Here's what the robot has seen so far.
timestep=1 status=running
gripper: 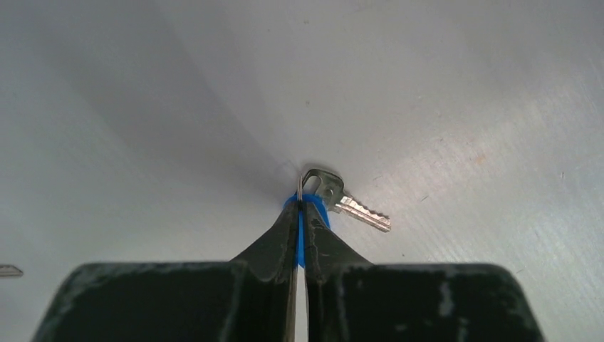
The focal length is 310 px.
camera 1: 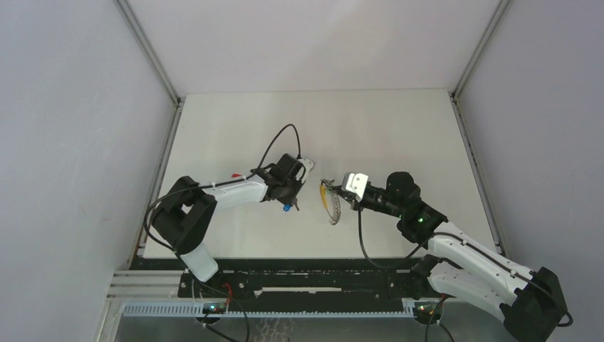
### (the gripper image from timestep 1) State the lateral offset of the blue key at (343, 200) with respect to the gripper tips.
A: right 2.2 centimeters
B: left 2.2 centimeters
A

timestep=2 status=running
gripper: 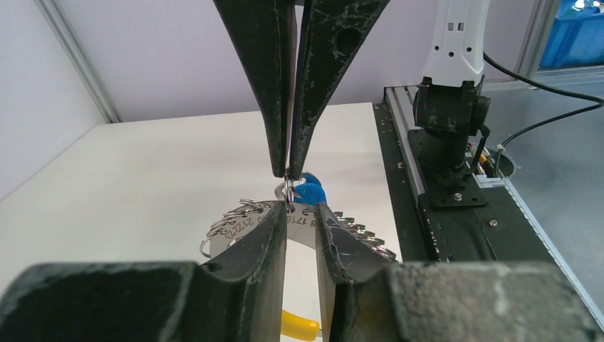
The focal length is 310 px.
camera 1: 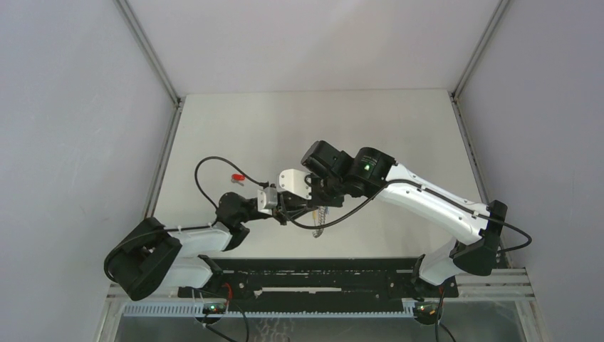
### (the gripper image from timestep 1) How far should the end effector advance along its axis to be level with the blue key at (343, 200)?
0.5 centimeters

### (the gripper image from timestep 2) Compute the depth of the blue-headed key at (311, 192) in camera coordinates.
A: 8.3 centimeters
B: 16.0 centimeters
B

